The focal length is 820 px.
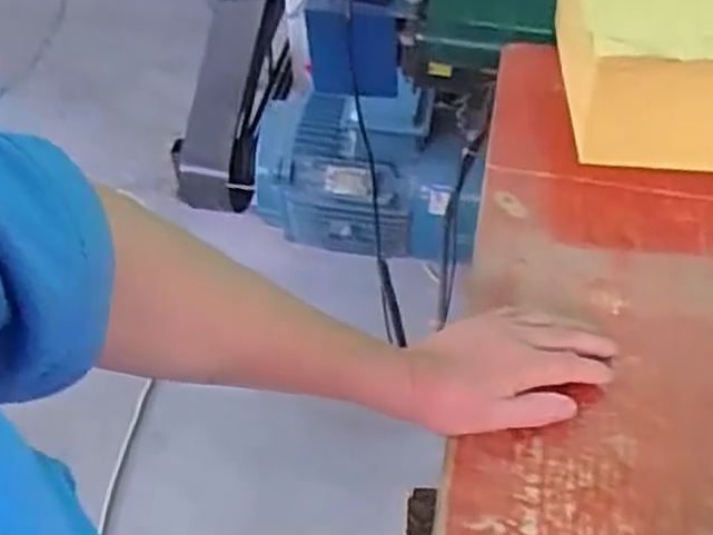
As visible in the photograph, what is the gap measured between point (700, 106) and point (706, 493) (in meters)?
0.367

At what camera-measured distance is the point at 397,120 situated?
140.1 centimetres

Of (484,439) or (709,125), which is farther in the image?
(709,125)

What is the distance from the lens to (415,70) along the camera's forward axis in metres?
1.022

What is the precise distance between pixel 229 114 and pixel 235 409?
22.94 inches

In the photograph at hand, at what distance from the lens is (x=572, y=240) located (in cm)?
69.8

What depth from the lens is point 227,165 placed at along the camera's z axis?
5.482ft

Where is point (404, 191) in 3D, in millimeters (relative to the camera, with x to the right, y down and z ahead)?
(90, -130, 1481)

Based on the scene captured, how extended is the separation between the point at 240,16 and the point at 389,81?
796mm

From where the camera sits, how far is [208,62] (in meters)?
1.733

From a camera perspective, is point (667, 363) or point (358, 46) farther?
point (358, 46)

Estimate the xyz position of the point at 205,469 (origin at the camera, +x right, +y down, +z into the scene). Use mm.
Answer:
(-266, 365, 1468)

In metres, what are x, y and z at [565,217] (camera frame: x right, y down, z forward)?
(0.187, -0.043, 0.722)

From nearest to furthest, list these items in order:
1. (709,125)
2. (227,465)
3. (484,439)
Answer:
(484,439) < (709,125) < (227,465)

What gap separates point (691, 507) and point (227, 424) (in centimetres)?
113.2

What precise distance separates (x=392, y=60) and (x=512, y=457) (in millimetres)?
542

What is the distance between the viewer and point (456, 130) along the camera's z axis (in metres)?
1.370

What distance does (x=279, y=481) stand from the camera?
1464 mm

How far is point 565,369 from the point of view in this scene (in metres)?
0.555

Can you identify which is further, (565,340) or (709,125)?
(709,125)

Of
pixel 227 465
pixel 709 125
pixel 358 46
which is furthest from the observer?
pixel 227 465

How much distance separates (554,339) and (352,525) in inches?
37.07

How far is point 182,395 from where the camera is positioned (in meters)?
1.554
